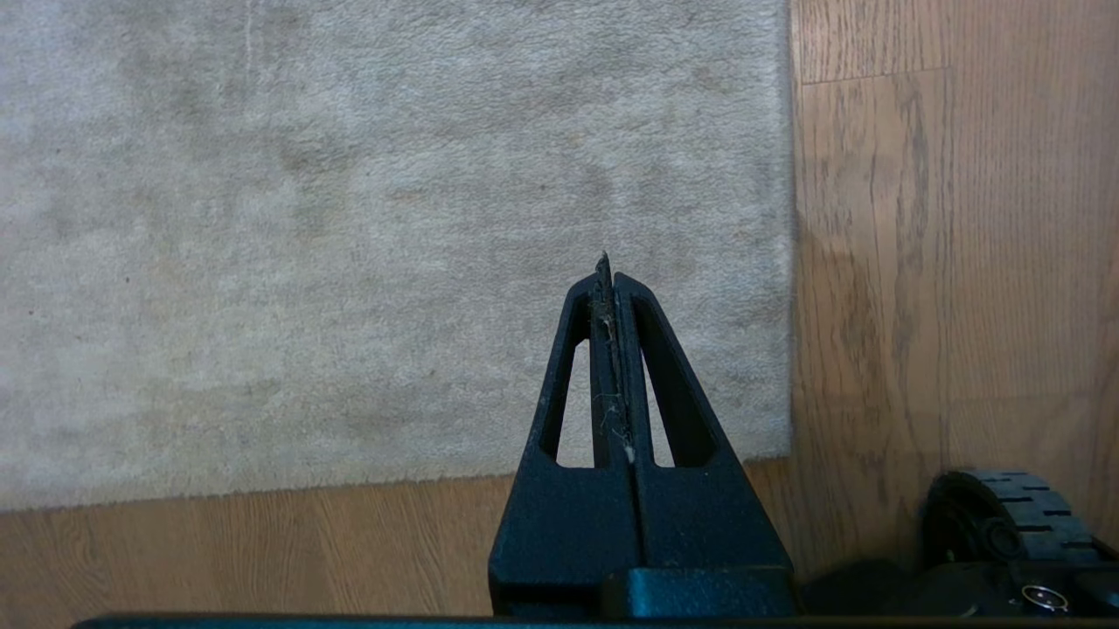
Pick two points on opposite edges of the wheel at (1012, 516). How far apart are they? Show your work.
True size ≈ 12.3 cm
Opposite edges: (922, 520), (1072, 514)
Size in the image = √((1072 − 922)² + (520 − 514)²) = 150 px
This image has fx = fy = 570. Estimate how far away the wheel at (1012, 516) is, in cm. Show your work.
Distance = focal length × true size ÷ size in the image = 570 × 12.3 ÷ 150 = 46.7 cm
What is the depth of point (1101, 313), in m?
0.501
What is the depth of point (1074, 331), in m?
0.505
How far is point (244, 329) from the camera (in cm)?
55.5
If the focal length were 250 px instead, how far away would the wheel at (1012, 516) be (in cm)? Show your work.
Distance = focal length × true size ÷ size in the image = 250 × 12.3 ÷ 150 = 20.5 cm
